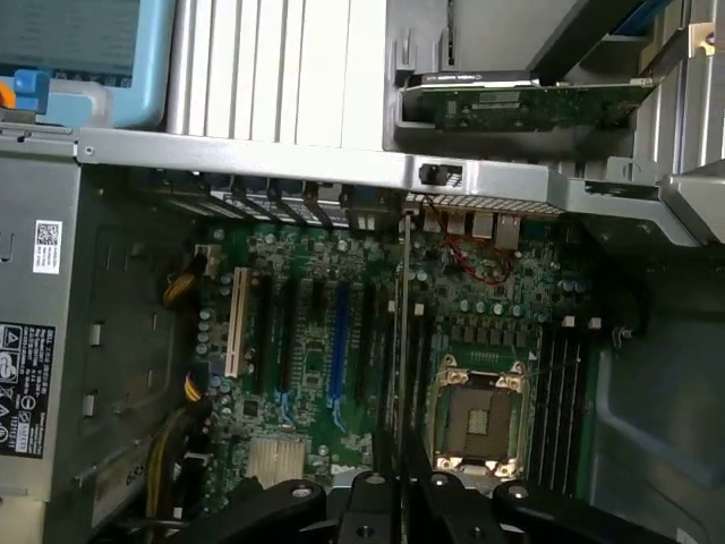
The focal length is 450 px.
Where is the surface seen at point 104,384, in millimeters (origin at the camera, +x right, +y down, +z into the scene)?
(-146, 61, 252)

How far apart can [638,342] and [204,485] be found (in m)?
0.349

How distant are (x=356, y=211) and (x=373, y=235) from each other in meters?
0.105

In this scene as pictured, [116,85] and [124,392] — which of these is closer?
[124,392]

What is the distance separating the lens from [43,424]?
21.5 centimetres

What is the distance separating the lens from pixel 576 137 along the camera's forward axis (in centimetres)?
37.1

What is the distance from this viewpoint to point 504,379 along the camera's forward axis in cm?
35.4

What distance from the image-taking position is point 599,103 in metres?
0.301

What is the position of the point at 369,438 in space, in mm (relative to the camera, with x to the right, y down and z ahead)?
(7, 130, 359)

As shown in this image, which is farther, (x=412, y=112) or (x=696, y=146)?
(x=412, y=112)

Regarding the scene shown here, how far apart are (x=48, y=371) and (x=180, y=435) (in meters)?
0.096

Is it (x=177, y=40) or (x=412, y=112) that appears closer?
(x=412, y=112)

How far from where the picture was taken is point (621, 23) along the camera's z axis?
0.321 m

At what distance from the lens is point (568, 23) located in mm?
287

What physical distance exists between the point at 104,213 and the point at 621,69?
1.296ft

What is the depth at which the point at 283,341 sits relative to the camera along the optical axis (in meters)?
0.355

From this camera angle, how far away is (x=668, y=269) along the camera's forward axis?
27.9 centimetres
